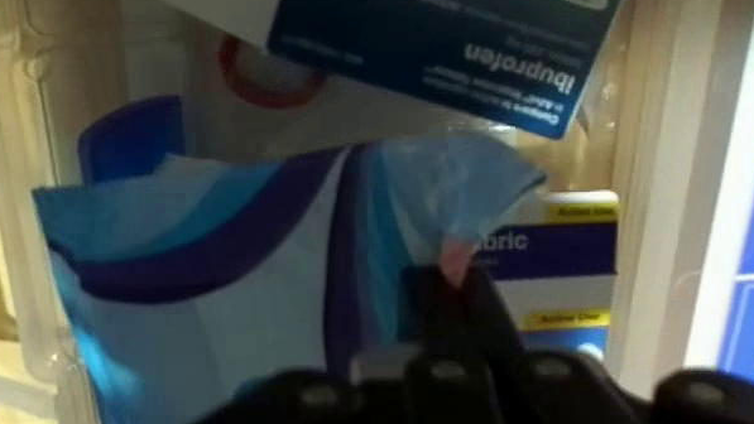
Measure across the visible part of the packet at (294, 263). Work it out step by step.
Real span: about 9.3 cm
Opposite edges: (70, 331), (533, 191)
Span in the image = sqrt((533 - 70)^2 + (331 - 191)^2) = 484 px
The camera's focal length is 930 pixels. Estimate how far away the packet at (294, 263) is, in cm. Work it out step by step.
Distance from the camera = focal length * real span / span in the image = 930 * 9.3 / 484 = 17.9 cm
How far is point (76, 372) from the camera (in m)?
0.282
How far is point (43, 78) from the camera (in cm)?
24.2
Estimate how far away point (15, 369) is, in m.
0.298
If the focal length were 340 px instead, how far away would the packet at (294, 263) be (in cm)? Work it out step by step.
Distance from the camera = focal length * real span / span in the image = 340 * 9.3 / 484 = 6.5 cm
